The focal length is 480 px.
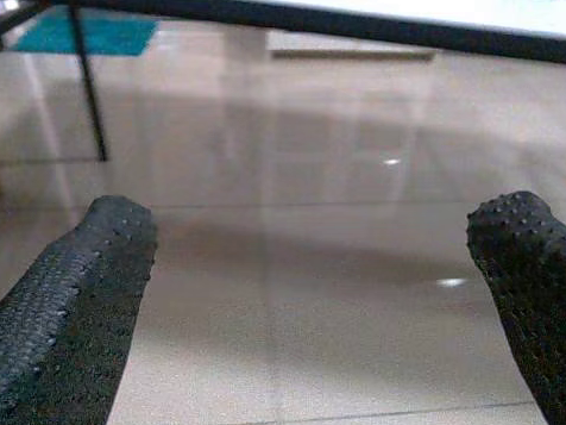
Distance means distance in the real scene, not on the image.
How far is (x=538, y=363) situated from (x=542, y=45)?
0.329 meters

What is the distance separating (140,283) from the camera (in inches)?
3.76

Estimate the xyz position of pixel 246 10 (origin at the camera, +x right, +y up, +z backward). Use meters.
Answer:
(-0.027, 0.152, -0.353)

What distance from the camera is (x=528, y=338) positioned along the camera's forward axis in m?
0.084

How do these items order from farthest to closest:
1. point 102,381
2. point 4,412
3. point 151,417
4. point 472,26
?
point 151,417, point 472,26, point 102,381, point 4,412

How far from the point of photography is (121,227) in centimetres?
8.4

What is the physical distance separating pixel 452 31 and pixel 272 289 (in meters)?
0.724

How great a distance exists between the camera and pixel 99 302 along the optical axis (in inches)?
2.93

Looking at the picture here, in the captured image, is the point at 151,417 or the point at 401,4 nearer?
the point at 401,4

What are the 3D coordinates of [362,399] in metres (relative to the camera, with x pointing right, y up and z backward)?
(0.136, -0.318, -0.855)

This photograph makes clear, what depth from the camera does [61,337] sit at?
6.3cm

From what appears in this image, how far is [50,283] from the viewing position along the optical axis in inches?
2.66

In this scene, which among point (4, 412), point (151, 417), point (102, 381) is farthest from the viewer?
point (151, 417)

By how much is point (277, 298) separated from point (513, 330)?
0.906m

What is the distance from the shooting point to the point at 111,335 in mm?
80

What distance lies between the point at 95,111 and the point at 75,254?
3.908 ft

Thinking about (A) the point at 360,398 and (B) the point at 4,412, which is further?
(A) the point at 360,398

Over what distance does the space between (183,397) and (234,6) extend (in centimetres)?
68.3

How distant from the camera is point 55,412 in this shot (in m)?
0.063

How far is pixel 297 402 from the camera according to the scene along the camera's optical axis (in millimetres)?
849

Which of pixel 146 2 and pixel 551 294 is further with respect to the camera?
pixel 146 2

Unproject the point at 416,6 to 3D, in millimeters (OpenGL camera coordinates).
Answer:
(105, 161, -366)

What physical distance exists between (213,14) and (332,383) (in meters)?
0.695
